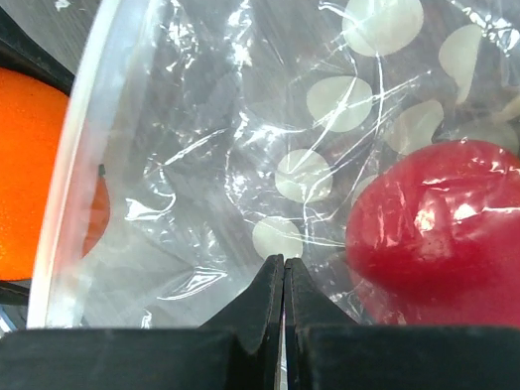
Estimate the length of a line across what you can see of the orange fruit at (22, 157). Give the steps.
Real size ≈ 6.9 cm
Edges: (22, 75), (22, 278)
Apparent size = 278 − 75 = 203 px
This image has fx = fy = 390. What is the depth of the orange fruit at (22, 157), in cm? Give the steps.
Distance from the camera = focal length × real size ÷ apparent size = 390 × 6.9 ÷ 203 = 13.3 cm
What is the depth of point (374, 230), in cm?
14.4
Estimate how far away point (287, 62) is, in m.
0.19
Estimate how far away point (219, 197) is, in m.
0.22
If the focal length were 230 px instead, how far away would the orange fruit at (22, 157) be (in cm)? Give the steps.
Distance from the camera = focal length × real size ÷ apparent size = 230 × 6.9 ÷ 203 = 7.8 cm
